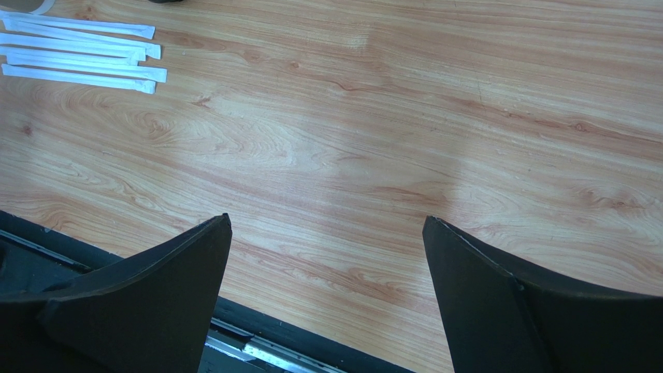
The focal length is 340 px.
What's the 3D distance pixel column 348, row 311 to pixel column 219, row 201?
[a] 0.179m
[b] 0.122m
[a] 0.179m
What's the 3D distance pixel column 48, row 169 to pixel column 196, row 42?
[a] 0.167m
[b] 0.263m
[b] 0.263m
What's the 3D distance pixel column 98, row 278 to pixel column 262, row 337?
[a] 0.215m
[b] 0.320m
[b] 0.320m
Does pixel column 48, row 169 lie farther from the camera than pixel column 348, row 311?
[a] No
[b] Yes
[b] Yes
